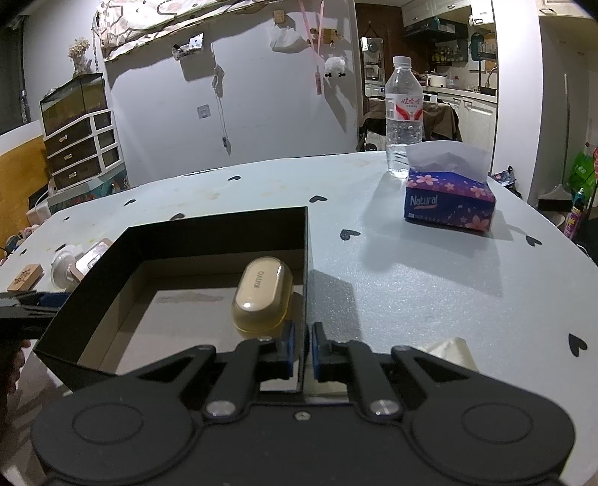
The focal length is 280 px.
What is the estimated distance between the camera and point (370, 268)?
270 mm

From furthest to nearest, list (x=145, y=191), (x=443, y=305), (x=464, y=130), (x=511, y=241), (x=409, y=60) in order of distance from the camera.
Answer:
(x=464, y=130)
(x=145, y=191)
(x=409, y=60)
(x=511, y=241)
(x=443, y=305)

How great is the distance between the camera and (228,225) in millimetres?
253

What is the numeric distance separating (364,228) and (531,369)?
24.6 centimetres

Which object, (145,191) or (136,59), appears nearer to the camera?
(145,191)

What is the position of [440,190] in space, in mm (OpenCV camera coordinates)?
(161, -83, 298)

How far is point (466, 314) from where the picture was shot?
0.679 feet

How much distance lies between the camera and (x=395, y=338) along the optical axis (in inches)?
7.84

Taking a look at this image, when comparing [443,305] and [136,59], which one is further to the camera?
[136,59]

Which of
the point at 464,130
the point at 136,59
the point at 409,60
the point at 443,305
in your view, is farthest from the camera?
the point at 464,130

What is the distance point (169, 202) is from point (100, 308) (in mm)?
334

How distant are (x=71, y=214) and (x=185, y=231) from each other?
0.617 m

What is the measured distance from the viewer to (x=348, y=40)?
0.869 meters

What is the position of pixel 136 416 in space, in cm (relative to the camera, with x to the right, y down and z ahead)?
(-3.7, 3.5, 4.6)

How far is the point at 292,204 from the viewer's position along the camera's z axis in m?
0.412

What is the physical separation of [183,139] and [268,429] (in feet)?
4.280

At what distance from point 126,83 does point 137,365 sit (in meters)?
1.313

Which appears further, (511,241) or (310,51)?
(310,51)

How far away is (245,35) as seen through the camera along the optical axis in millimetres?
839

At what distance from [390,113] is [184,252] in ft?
1.311

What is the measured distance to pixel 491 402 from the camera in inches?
1.89

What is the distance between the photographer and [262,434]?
0.047m

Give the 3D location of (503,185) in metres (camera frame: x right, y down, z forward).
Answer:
(1.208, -0.451, 1.338)
